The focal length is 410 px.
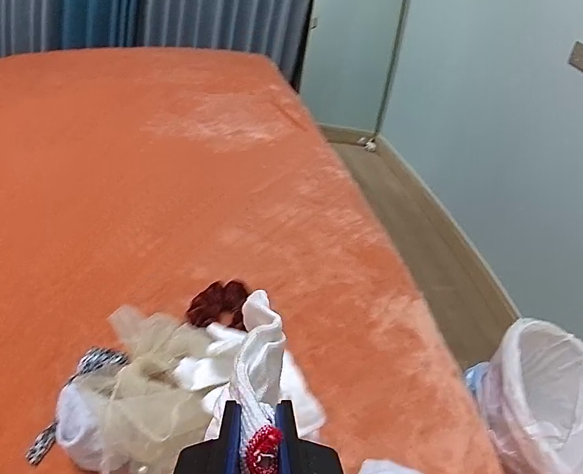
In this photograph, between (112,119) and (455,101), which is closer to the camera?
(112,119)

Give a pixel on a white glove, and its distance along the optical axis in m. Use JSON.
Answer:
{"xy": [260, 366], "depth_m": 0.137}

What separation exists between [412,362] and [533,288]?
40.51 inches

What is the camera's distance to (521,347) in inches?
18.77

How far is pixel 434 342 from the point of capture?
0.454 m

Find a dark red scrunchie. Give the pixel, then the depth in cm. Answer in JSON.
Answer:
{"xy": [219, 304], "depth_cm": 39.5}

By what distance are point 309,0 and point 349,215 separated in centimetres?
164.2

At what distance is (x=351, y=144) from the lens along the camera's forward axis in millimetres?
2183

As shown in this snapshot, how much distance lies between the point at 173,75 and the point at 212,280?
830mm

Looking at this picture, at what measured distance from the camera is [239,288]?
41.5 cm

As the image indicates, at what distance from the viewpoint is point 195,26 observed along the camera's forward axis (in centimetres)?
175.1

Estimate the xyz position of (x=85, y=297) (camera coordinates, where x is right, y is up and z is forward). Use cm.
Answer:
(-21.8, -5.8, 38.8)

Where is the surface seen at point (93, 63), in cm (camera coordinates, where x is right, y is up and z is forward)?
(-60.8, 58.4, 110.9)

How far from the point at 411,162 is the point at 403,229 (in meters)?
0.487

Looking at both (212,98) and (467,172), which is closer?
(212,98)

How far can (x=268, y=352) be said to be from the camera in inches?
5.49

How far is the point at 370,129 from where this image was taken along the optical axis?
2.266 m

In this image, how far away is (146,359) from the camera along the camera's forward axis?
0.274m

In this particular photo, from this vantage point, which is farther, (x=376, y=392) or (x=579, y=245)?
(x=579, y=245)
